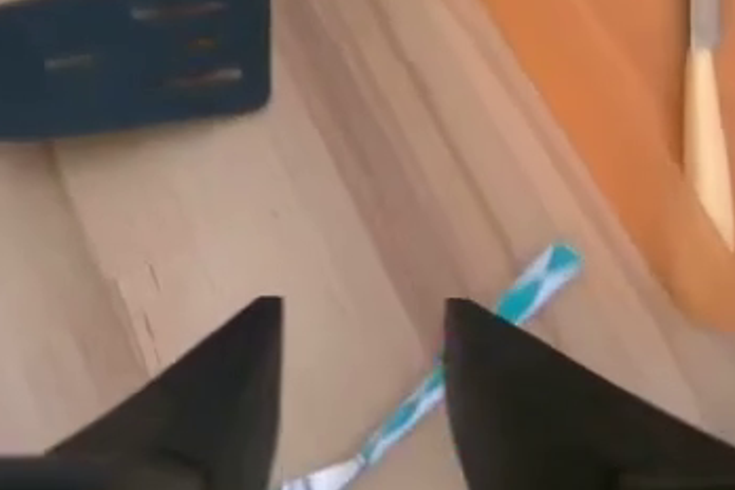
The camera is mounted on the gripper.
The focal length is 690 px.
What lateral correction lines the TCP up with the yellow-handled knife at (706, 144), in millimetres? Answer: Right by 153 mm
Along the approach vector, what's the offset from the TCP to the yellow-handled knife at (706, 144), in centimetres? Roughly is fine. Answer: 18 cm
